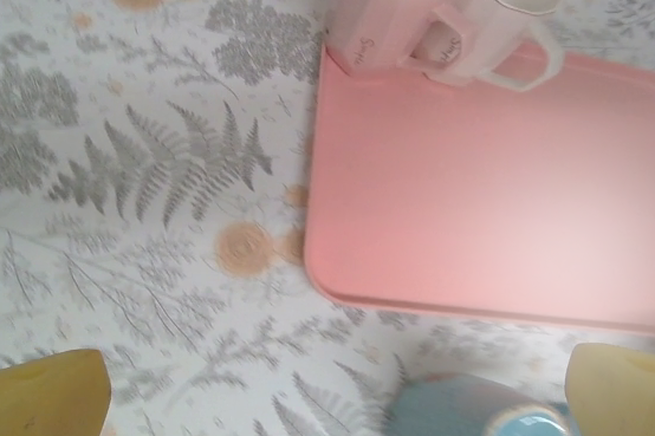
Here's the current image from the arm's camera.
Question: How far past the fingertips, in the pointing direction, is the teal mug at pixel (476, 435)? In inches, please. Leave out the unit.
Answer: 3.2

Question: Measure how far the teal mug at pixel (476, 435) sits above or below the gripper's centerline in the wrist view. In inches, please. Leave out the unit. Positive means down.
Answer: +5.1

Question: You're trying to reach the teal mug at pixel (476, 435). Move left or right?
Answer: right

